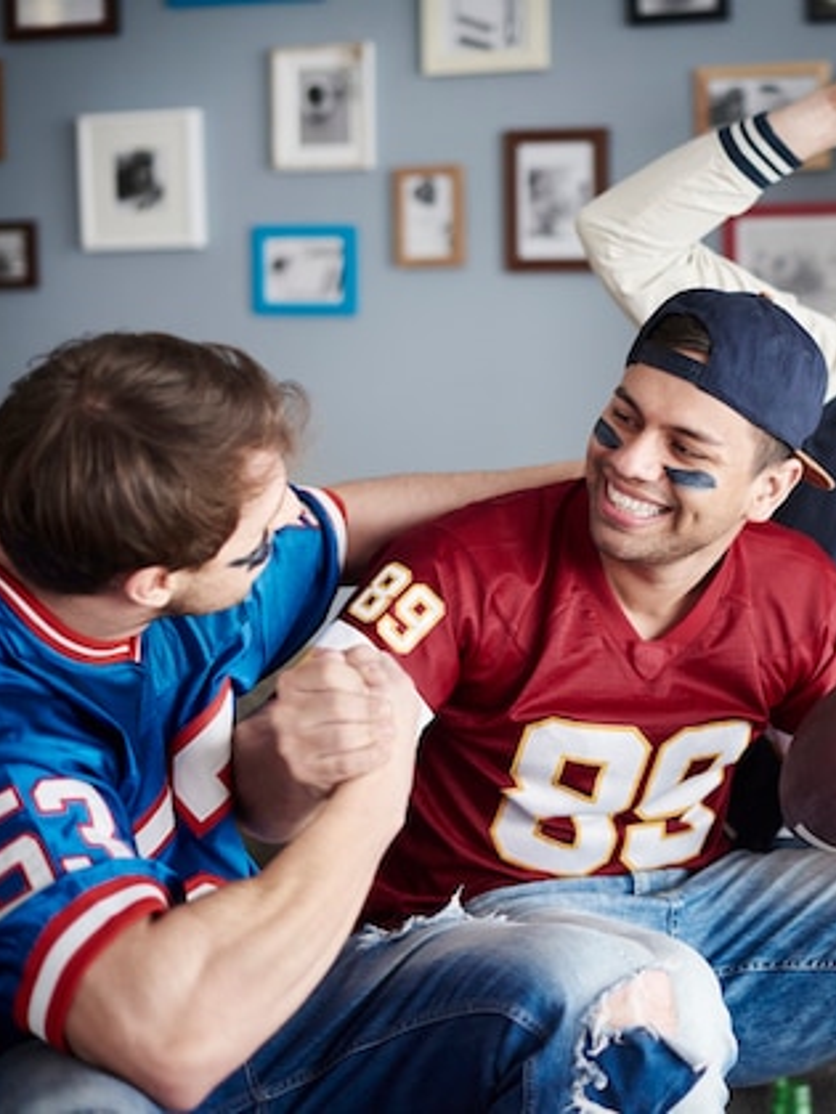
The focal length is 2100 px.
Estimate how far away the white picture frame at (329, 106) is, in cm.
465.6
